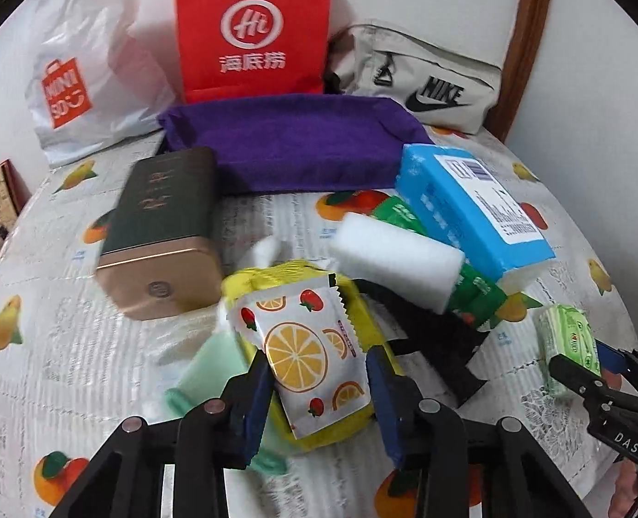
Prompt: How far into the scene is the point at (537, 333), counting from the camera? Roughly is fine. Say it as you would aloud.
Response: Eight inches.

Prompt: Of the two, the point at (265, 324) and the point at (408, 200), which one is farther back?
Response: The point at (408, 200).

Prompt: Measure the point at (493, 250) to the point at (408, 200), straight line. Roughly is fine. Say it as you would aloud.
Response: Five inches.

Prompt: Which is closest to the camera between the point at (384, 171) and the point at (493, 250)?
Response: The point at (493, 250).

Prompt: Report the depth value at the point at (306, 502). Roughly is fine. Say it as you would aloud.
Response: Four inches.

Prompt: does the camera sit more than 4 inches from the point at (168, 255)
Return a boolean.
Response: True

